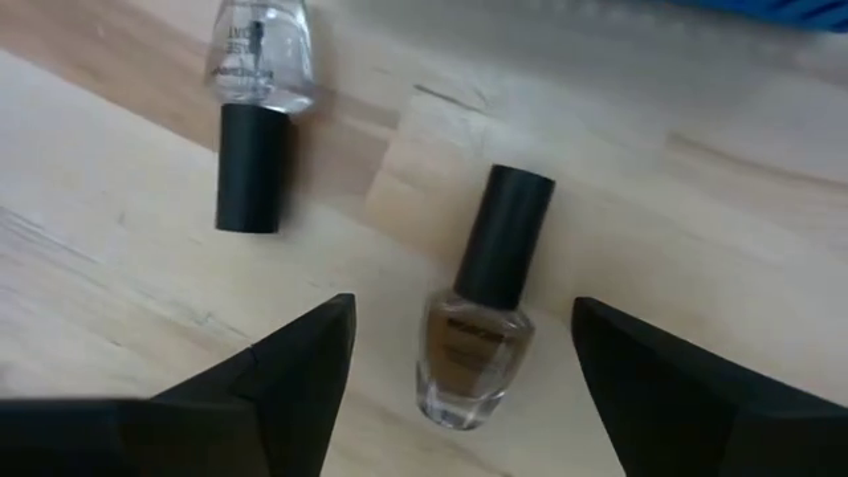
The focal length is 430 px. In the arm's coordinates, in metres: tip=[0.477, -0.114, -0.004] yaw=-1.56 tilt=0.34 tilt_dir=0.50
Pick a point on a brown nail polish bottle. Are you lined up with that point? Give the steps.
Brown nail polish bottle: pixel (475, 326)
Spot straight below the gripper: (466, 314)
Offset right in the image ≈ 0.003 m
Offset up in the image ≈ -0.001 m
Image right, in the arm's axes = (cos(yaw), sin(yaw)) = (cos(-1.56), sin(-1.56)) = (0.011, -1.000)
Image up, in the arm's axes = (-sin(yaw), cos(yaw)) = (1.000, 0.011)
Move = offset right × image right + offset up × image up = 0.003 × (0.011, -1.000) + (-0.001) × (1.000, 0.011) = (-0.001, -0.003) m
New position = tip + move = (0.477, -0.114) + (-0.001, -0.003) = (0.476, -0.117) m
Length of the move = √((-0.001)² + (-0.003)²) = 0.003 m
Lined up (within 0.02 m)? 0.003 < 0.02, so yes
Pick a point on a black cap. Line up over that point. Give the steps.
Black cap: pixel (517, 198)
Spot straight below the gripper: (466, 314)
Offset right in the image ≈ 0.012 m
Offset up in the image ≈ 0.029 m
Image right, in the arm's axes = (cos(yaw), sin(yaw)) = (cos(-1.56), sin(-1.56)) = (0.011, -1.000)
Image up, in the arm's axes = (-sin(yaw), cos(yaw)) = (1.000, 0.011)
Move = offset right × image right + offset up × image up = 0.012 × (0.011, -1.000) + 0.029 × (1.000, 0.011) = (0.029, -0.012) m
New position = tip + move = (0.477, -0.114) + (0.029, -0.012) = (0.506, -0.126) m
Length of the move = √(0.029² + (-0.012)²) = 0.031 m
Lined up before moving (within 0.02 m)? 0.031 ≥ 0.02, so no
